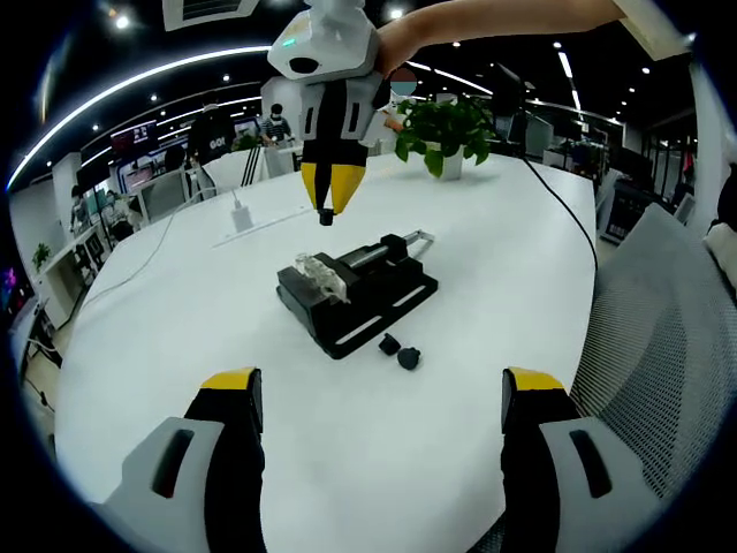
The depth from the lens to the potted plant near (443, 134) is 64.0cm.
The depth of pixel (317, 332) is 21.2cm.
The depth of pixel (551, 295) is 25.2cm.
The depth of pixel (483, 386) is 16.9cm.
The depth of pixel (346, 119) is 17.4cm.
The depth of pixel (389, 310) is 24.8cm.
